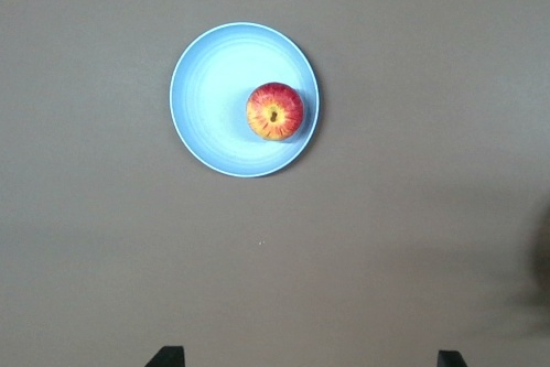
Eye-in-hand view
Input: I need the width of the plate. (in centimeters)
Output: 20.1 cm
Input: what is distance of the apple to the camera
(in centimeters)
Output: 52.3 cm
